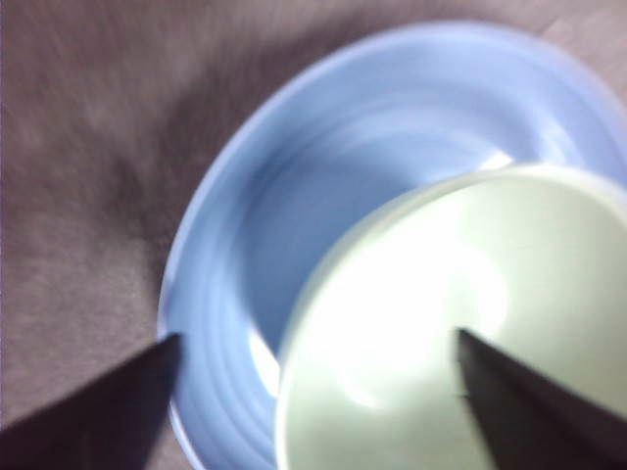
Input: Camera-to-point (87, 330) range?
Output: ~15.9 centimetres
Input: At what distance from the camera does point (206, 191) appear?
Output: ~14.1 centimetres
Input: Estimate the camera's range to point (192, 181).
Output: ~15.8 centimetres
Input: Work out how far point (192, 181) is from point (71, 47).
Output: ~5.5 centimetres
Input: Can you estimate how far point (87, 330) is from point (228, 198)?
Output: ~7.0 centimetres
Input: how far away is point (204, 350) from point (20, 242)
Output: ~7.0 centimetres
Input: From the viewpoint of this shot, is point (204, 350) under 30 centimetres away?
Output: yes
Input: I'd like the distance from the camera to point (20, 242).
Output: ~14.8 centimetres
